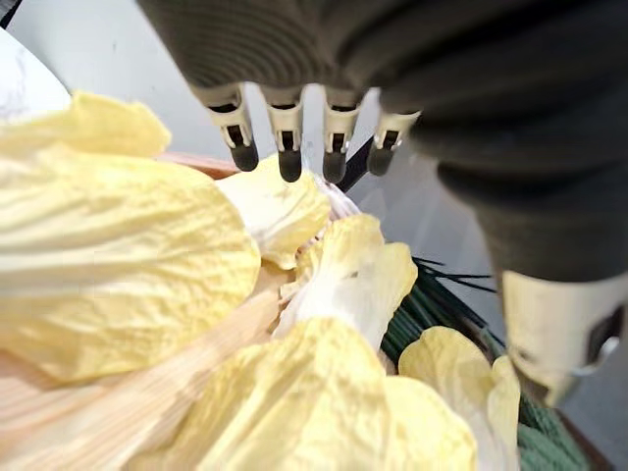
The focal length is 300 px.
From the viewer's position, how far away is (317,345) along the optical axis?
117mm

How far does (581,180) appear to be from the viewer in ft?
0.20

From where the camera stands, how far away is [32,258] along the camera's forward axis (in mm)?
107

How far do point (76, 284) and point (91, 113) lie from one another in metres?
0.08

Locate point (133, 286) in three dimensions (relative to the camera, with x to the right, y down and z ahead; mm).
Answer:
(-79, 17, 125)

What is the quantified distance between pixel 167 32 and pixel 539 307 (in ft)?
0.40

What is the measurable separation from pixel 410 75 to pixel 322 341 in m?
0.10

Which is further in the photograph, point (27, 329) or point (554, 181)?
point (27, 329)

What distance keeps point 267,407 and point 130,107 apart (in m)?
0.15

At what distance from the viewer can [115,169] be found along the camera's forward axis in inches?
5.12

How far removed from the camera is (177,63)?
76 millimetres

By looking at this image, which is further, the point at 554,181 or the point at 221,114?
the point at 221,114

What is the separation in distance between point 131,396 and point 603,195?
0.16m

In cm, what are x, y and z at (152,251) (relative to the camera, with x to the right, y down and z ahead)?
(-7.4, 0.3, 13.0)

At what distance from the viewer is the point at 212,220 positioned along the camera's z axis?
0.15m

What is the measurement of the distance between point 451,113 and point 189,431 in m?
0.14

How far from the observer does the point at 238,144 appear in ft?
0.43

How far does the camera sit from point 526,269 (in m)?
0.08

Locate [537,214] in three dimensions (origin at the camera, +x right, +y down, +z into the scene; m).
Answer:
(0.049, -0.007, 0.067)

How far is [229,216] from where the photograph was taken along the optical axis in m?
0.15

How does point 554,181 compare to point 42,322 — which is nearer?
point 554,181
